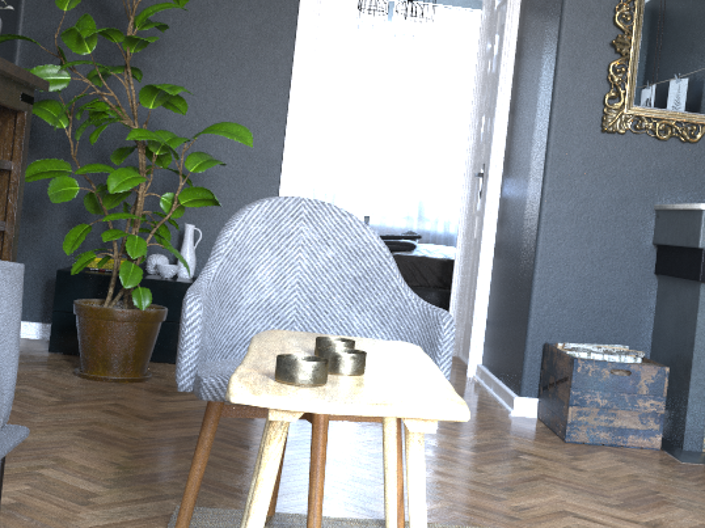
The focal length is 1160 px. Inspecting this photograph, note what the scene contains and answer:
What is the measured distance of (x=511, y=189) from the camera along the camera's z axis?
5.71 m

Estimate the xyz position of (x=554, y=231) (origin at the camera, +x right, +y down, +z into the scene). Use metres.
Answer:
(0.87, -0.14, 4.96)

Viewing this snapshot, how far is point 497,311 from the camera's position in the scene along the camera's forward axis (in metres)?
5.77

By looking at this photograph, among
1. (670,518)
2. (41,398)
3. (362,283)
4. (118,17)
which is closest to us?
(362,283)

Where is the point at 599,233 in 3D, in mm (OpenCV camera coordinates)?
(1072, -130, 4970)

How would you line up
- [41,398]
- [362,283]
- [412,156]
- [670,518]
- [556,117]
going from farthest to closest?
1. [412,156]
2. [556,117]
3. [41,398]
4. [670,518]
5. [362,283]

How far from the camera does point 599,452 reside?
4.27 m

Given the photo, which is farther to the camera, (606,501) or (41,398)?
(41,398)

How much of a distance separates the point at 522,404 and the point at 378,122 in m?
6.34

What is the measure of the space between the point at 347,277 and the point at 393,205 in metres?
7.70

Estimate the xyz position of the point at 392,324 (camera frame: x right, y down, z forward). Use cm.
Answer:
(10, 15, 291)

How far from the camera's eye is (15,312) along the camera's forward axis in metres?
2.64

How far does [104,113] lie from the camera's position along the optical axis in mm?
4984

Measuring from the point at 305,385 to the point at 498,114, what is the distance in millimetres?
4666

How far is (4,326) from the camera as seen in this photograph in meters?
2.61

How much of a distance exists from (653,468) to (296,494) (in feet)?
4.83

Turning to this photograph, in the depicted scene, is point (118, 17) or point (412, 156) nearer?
point (118, 17)

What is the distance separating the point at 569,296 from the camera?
4.98 m

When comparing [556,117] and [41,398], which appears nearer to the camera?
[41,398]

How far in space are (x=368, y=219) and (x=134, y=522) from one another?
8.10 meters

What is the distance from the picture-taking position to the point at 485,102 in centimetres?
693

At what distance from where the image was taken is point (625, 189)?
196 inches

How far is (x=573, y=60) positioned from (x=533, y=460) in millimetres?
1840
